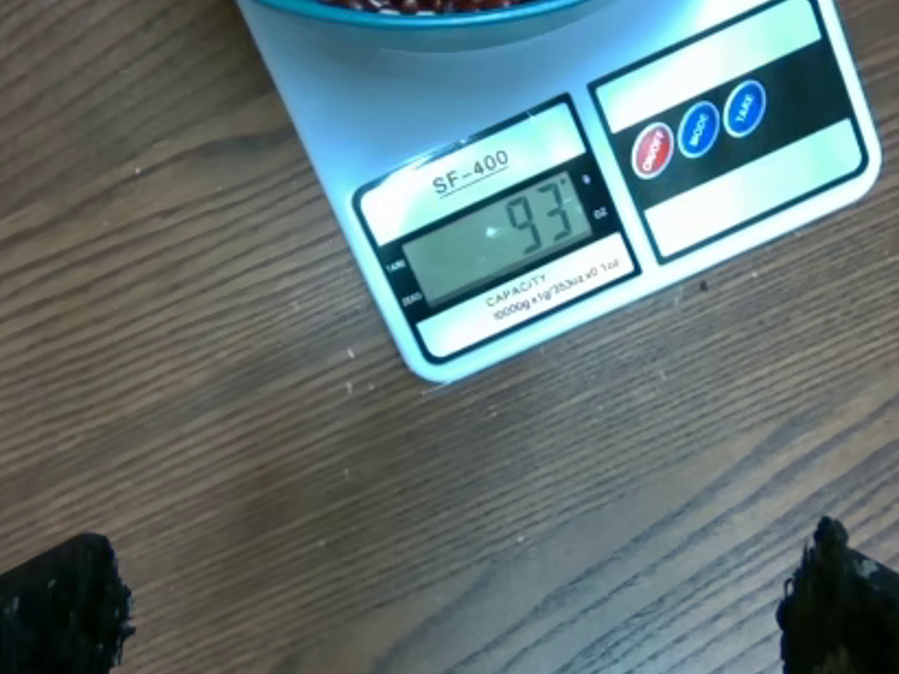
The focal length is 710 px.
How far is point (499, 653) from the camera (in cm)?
23.0
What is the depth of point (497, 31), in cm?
15.3
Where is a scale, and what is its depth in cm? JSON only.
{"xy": [558, 167], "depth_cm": 20.3}
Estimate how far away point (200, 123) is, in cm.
22.1
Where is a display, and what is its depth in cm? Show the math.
Pixel: (515, 233)
Endpoints: (415, 273), (577, 204)
Span in pixels = √((577 - 415)² + (273 - 204)²) = 176 px
True span ≈ 5.1 cm
Depth = focal length · true span / span in pixels = 710 · 5.1 / 176 = 20.6 cm
